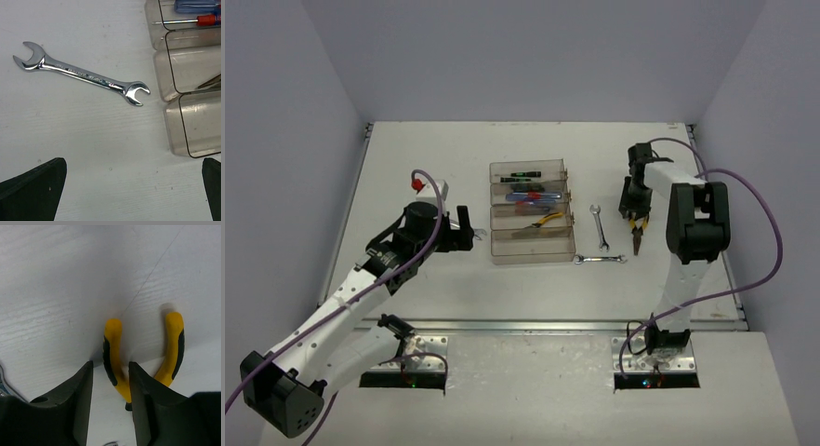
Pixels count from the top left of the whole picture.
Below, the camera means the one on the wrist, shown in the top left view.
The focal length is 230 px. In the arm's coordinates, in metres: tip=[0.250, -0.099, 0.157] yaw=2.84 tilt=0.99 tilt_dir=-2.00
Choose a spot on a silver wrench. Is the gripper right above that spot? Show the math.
Silver wrench: pixel (81, 73)
Where the gripper would land: (116, 160)
Gap right in the image ≈ -0.047 m
Gap up in the image ≈ 0.117 m
Image right, in the arm's axes = (cos(yaw), sin(yaw)) = (cos(2.84), sin(2.84)) = (-0.955, 0.297)
Image up, in the arm's axes = (-sin(yaw), cos(yaw)) = (-0.297, -0.955)
Move = gap right × image right + gap up × image up = -0.047 × (-0.955, 0.297) + 0.117 × (-0.297, -0.955) = (0.010, -0.126) m
New position = tip + move = (0.250, -0.099) + (0.010, -0.126) = (0.260, -0.225) m
Distance to move = √(0.010² + (-0.126)²) = 0.126 m
Lined up (within 0.02 m)? 0.126 ≥ 0.02, so no
